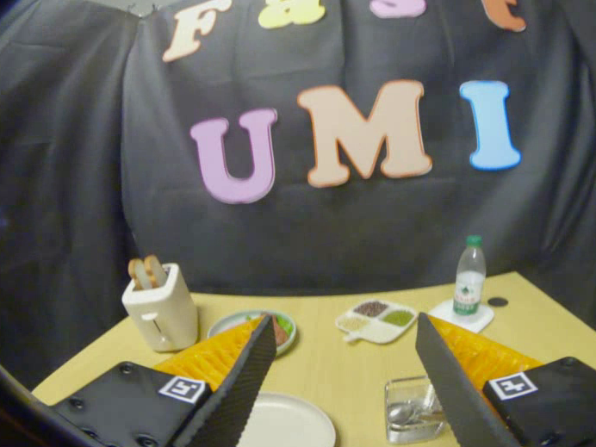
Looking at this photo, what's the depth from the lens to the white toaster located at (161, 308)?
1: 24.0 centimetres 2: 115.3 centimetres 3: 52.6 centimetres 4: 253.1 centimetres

3

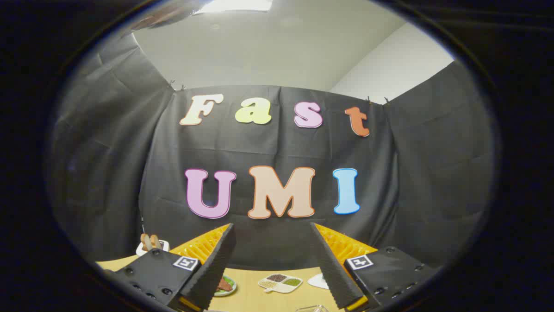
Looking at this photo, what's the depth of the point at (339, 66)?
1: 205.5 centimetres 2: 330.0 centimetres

1

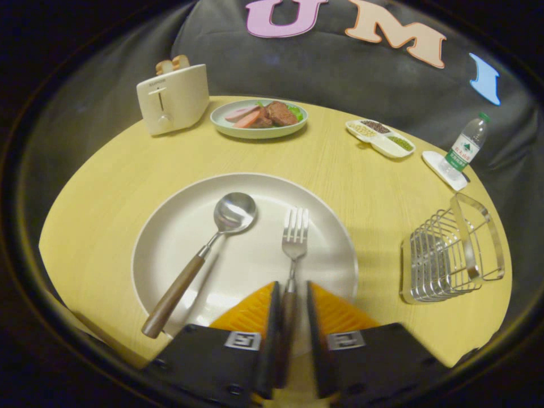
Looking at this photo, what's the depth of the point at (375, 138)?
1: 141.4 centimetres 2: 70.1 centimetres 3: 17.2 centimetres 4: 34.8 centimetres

4

